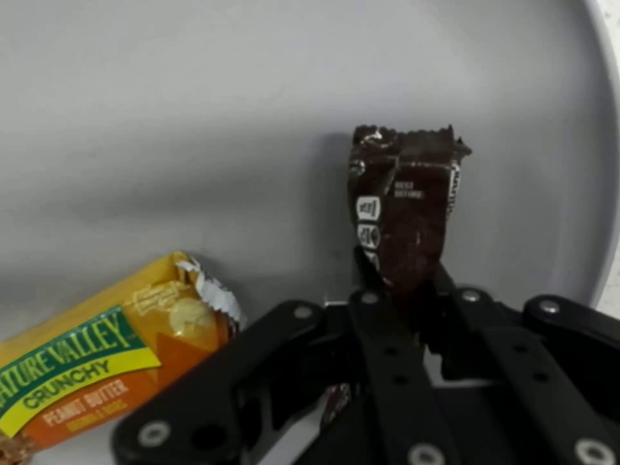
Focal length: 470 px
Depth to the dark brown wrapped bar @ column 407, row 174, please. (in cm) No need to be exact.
13 cm.
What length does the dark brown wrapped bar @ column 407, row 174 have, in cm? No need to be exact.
5 cm.
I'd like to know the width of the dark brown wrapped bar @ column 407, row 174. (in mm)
28 mm.
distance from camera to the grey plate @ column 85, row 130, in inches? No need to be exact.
6 in.
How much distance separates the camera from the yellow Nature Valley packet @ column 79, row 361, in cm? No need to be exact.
15 cm.
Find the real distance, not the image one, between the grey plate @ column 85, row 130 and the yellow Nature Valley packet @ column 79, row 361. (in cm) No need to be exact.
8 cm.
